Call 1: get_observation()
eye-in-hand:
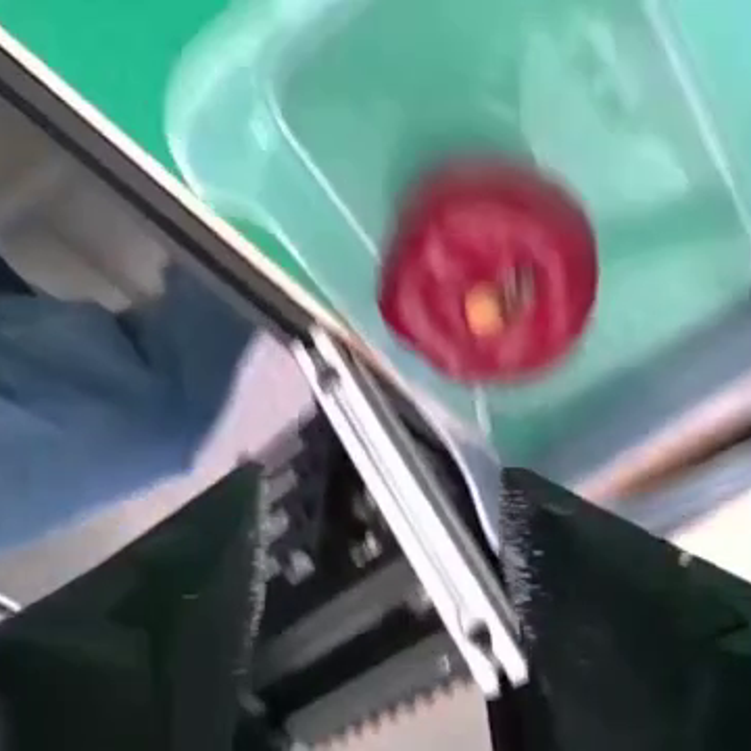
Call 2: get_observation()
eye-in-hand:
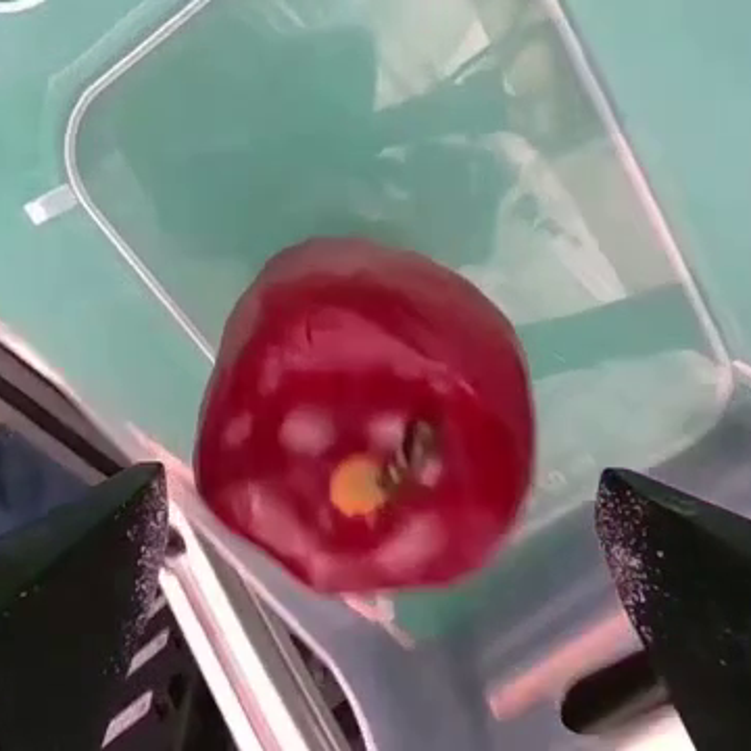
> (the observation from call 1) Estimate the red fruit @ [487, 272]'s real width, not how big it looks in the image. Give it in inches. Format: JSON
{"answer_in": 2.3}
